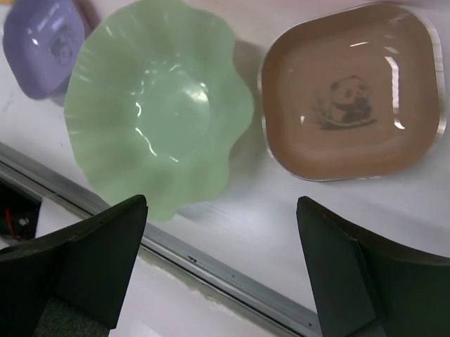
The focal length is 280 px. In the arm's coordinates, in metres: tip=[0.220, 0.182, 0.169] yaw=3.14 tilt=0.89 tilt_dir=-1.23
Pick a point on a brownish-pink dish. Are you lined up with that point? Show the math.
Brownish-pink dish: pixel (352, 82)
Where the gripper would land if it went straight down: (282, 177)
Gap right in the image ≈ 0.066 m
Gap up in the image ≈ 0.094 m
Image right, in the arm's axes = (cos(yaw), sin(yaw)) = (cos(3.14), sin(3.14)) = (-1.000, 0.002)
Image up, in the arm's axes = (-sin(yaw), cos(yaw)) = (-0.002, -1.000)
Move = gap right × image right + gap up × image up = 0.066 × (-1.000, 0.002) + 0.094 × (-0.002, -1.000) = (-0.066, -0.094) m
New position = tip + move = (0.220, 0.182) + (-0.066, -0.094) = (0.154, 0.088) m
Length of the move = √((-0.066)² + (-0.094)²) = 0.115 m
Lined up (within 0.02 m)? 0.115 ≥ 0.02, so no
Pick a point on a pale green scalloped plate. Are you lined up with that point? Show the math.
Pale green scalloped plate: pixel (158, 109)
Where the gripper would land if it went straight down: (282, 177)
Gap right in the image ≈ -0.156 m
Gap up in the image ≈ 0.081 m
Image right, in the arm's axes = (cos(yaw), sin(yaw)) = (cos(3.14), sin(3.14)) = (-1.000, 0.002)
Image up, in the arm's axes = (-sin(yaw), cos(yaw)) = (-0.002, -1.000)
Move = gap right × image right + gap up × image up = -0.156 × (-1.000, 0.002) + 0.081 × (-0.002, -1.000) = (0.156, -0.081) m
New position = tip + move = (0.220, 0.182) + (0.156, -0.081) = (0.376, 0.101) m
Length of the move = √(0.156² + (-0.081)²) = 0.176 m
Lined up (within 0.02 m)? 0.176 ≥ 0.02, so no
